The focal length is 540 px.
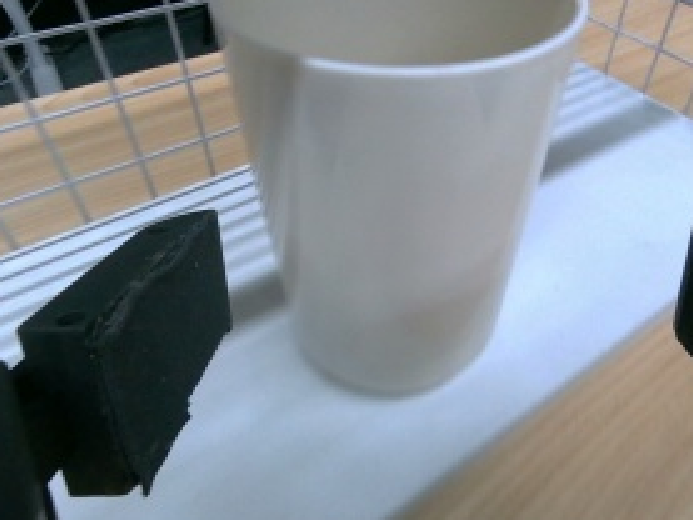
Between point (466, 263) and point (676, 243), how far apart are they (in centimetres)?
12.4

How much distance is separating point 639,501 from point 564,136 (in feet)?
0.53

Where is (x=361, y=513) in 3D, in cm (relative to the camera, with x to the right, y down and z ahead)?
(0.4, 6.3, 13.7)

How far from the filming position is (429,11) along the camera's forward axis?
134 millimetres

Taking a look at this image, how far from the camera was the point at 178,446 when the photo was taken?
15.3 centimetres

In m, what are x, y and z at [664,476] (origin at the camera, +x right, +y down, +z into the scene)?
(0.094, 0.064, 0.150)

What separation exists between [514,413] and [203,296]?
0.10 m

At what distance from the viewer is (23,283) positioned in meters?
0.20

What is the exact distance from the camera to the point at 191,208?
0.727 feet

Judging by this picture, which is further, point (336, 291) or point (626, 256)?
point (626, 256)

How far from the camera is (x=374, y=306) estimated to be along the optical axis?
12.5 centimetres

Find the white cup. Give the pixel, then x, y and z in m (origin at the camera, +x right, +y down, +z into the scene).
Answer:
[396,163], at (0.009, -0.017, 0.094)

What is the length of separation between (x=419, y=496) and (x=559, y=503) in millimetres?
43

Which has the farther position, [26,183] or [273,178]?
[26,183]

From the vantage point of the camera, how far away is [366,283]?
12.0cm

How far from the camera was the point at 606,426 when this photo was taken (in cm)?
16.2

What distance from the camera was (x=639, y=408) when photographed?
165 mm

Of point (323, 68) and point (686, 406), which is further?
point (686, 406)
